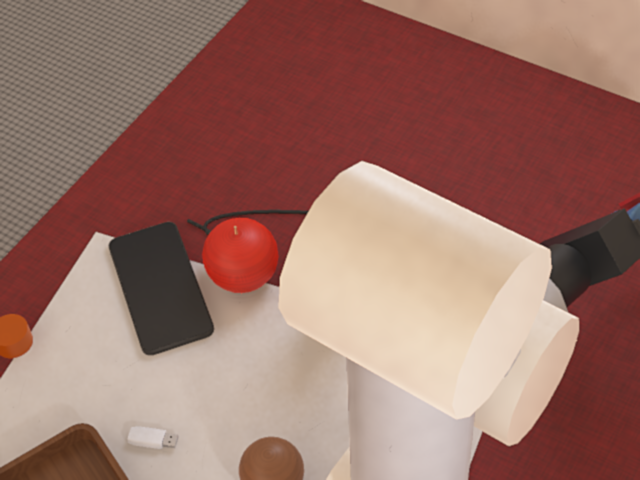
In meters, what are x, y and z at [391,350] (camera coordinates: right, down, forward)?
(0.039, 0.061, 0.684)

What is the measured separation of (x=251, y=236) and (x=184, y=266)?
0.094 m

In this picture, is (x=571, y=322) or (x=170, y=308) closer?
(x=571, y=322)

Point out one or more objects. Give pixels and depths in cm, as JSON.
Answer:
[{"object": "phone", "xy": [160, 288], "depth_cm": 122.4}]

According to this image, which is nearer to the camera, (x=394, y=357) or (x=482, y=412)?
(x=394, y=357)

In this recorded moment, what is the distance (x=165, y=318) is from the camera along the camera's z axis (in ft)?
3.941

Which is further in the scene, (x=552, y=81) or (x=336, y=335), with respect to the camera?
(x=552, y=81)

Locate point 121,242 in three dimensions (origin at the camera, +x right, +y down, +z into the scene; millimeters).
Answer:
(-202, 3, 1263)

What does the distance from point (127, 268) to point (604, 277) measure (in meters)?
0.475

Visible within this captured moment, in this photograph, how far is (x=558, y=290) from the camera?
0.979 m

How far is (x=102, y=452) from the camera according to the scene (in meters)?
1.106

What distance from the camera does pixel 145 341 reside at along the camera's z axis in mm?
1186

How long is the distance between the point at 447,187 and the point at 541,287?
0.570 meters

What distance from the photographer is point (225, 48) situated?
56.88 inches

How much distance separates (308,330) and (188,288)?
0.508m

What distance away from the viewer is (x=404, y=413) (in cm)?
75.7

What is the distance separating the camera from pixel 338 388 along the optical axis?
115.0cm

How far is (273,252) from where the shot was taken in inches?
47.01
